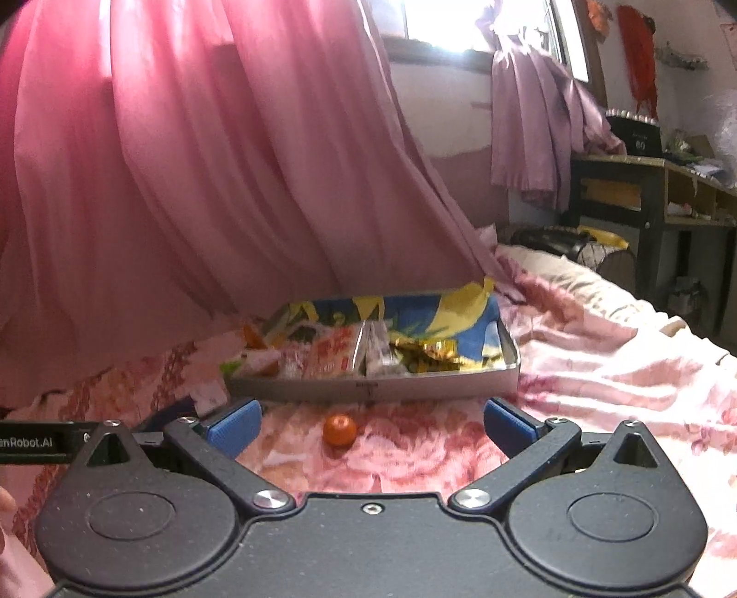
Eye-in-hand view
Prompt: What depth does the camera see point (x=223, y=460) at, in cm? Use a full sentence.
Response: From the viewpoint of this photo, point (x=223, y=460) is 6.9 cm away.

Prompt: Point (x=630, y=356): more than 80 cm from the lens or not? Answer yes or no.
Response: no

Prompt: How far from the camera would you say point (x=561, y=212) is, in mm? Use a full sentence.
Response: The z-distance from the camera to point (x=561, y=212) is 868 mm.

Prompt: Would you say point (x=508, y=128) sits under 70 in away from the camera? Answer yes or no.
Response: yes

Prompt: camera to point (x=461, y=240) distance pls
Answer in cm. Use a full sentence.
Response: Point (x=461, y=240) sits 63.0 cm from the camera.

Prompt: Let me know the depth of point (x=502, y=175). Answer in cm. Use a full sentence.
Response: Point (x=502, y=175) is at a depth of 81.8 cm.

